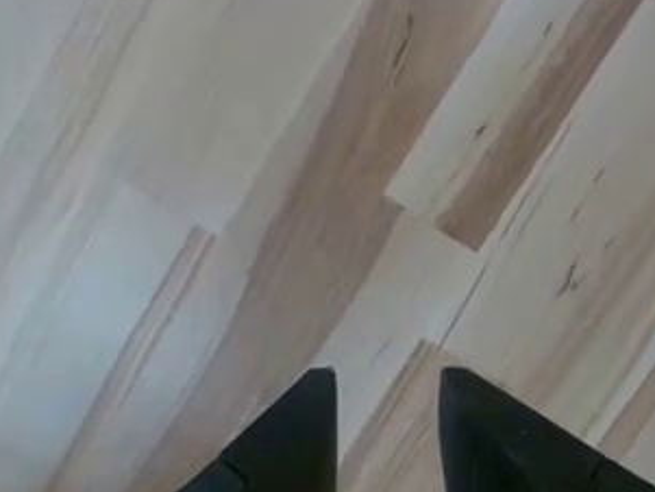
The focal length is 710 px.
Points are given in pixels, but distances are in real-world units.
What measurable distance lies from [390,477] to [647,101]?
7.15 inches

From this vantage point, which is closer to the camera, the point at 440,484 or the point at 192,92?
the point at 192,92

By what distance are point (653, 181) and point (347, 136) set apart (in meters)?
0.121

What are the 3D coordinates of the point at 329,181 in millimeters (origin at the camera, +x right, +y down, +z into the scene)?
(1, -25, 275)

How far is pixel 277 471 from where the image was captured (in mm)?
70

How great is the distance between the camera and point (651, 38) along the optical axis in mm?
269

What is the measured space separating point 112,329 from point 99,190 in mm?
56

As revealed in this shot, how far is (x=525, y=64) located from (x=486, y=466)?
219mm

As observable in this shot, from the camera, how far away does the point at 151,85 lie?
0.270 metres

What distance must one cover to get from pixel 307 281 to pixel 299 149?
52mm

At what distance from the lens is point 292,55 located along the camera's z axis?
0.882 ft

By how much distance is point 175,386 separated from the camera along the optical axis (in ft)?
0.935

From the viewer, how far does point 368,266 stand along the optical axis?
0.279 m

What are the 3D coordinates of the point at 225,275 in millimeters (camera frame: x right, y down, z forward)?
(-40, 12, 279)

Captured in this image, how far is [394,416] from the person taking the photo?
0.943ft

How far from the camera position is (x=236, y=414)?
0.941 feet

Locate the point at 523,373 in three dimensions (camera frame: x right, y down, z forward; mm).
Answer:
(80, 52, 286)

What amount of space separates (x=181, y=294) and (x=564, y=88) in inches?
6.64

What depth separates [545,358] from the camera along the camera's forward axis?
0.934 ft
